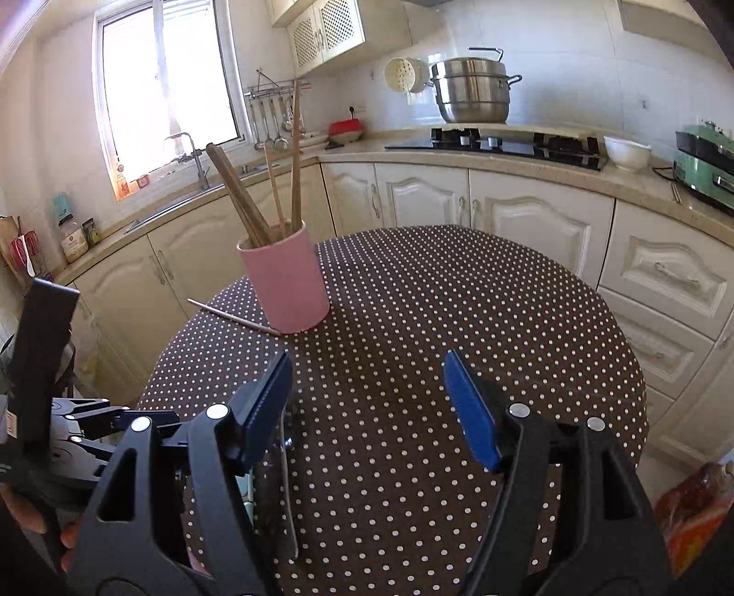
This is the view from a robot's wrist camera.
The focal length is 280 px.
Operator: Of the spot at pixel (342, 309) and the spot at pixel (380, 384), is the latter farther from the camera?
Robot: nope
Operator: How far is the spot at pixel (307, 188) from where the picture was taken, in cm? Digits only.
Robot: 129.2
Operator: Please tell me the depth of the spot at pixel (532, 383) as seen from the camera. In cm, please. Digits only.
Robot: 20.3
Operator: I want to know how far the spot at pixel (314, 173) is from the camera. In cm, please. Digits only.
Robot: 128.7
